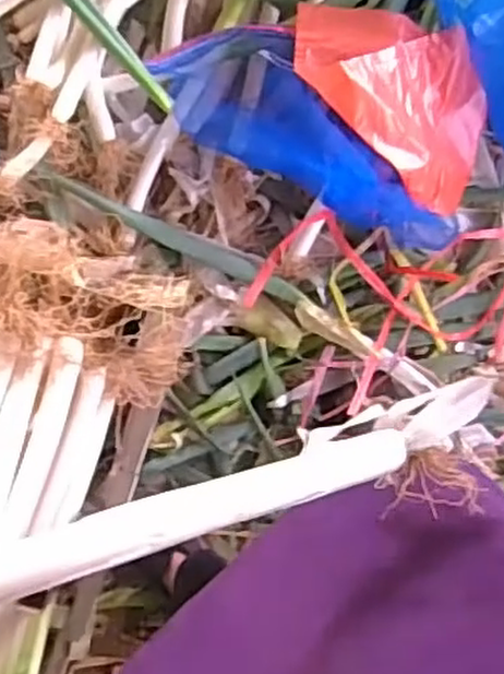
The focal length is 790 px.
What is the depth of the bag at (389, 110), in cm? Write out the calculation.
Edge pixels: (297, 6), (466, 188)
Actual size ≈ 31.1 cm
Apparent size = √((466 − 297)² + (188 − 6)²) = 248 px
Depth = focal length × actual size ÷ apparent size = 790 × 31.1 ÷ 248 = 99.1 cm
